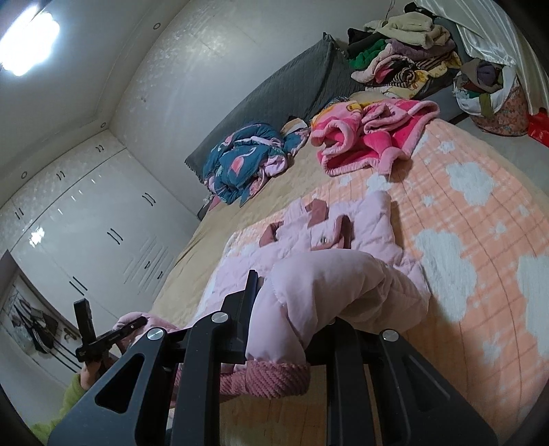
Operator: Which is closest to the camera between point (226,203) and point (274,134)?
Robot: Point (274,134)
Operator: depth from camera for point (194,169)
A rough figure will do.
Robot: About 2.4 m
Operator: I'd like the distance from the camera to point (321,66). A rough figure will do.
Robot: About 1.5 m
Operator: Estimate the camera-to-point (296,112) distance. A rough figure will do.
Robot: About 1.8 m
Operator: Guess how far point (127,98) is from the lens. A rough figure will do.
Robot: About 2.0 m
